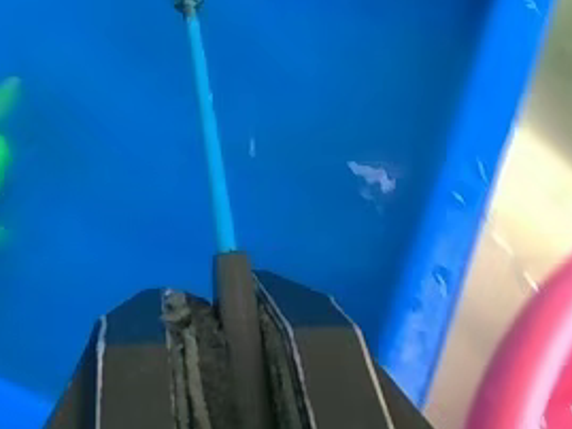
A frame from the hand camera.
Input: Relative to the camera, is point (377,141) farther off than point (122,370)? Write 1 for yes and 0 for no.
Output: 1
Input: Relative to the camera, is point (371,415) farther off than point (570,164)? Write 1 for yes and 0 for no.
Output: 0
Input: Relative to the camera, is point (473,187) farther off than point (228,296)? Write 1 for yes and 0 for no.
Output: 1
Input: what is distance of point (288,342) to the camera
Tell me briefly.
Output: The camera is 7.3 cm from point (288,342).
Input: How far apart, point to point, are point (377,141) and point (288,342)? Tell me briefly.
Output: Estimated: 15.4 cm.
